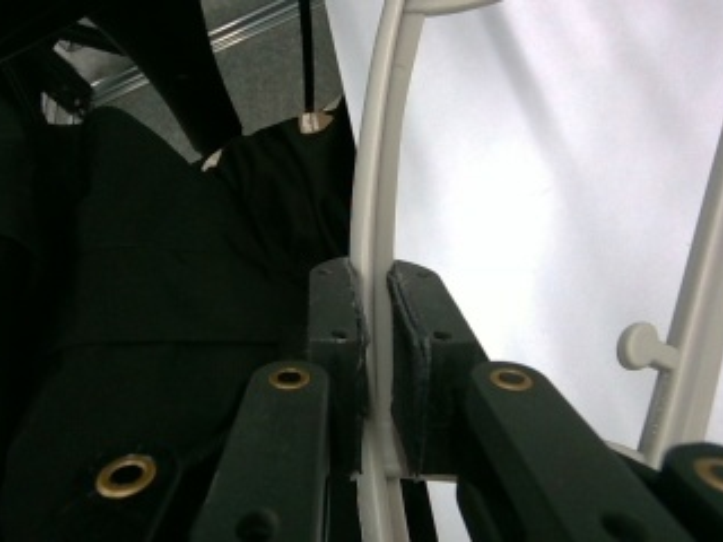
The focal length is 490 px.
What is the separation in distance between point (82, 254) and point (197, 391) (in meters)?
0.108

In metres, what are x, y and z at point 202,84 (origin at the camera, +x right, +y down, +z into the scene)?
(-0.164, -0.192, 0.493)

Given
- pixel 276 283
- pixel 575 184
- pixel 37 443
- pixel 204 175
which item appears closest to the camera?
pixel 575 184

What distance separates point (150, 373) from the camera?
25.3 centimetres

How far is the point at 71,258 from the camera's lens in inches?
10.74

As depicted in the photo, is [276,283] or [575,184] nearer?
[575,184]

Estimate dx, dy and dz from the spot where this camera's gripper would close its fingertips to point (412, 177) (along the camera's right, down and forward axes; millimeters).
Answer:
(22, -49, 114)

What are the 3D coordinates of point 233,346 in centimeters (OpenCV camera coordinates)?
(-7.3, 4.3, 27.4)

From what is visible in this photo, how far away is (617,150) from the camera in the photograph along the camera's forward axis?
204 millimetres

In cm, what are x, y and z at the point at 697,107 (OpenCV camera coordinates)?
(13.2, -6.5, 20.2)

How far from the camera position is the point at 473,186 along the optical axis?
216mm

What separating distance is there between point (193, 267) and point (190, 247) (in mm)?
15

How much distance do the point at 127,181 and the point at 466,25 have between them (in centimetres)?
22.7

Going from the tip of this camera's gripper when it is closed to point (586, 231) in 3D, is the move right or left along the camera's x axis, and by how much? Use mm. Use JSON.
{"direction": "right", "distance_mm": 86}

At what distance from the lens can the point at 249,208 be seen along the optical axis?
357 mm

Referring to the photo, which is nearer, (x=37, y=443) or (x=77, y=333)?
(x=37, y=443)

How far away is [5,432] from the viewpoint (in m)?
0.232

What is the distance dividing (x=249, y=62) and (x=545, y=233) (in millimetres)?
1308

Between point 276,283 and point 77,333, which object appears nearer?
point 77,333

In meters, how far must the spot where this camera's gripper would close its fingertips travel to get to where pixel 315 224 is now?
0.238

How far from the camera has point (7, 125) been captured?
0.845 ft

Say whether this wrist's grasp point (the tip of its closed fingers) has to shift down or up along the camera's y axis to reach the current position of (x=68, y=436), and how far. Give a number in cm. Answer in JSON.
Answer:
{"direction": "down", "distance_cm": 7.5}

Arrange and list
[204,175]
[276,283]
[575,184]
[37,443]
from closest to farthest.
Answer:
[575,184]
[37,443]
[276,283]
[204,175]

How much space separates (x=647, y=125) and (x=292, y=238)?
8.61 inches

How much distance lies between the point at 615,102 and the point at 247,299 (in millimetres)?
211

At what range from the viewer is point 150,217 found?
0.300 m

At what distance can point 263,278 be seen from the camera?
30.5 cm
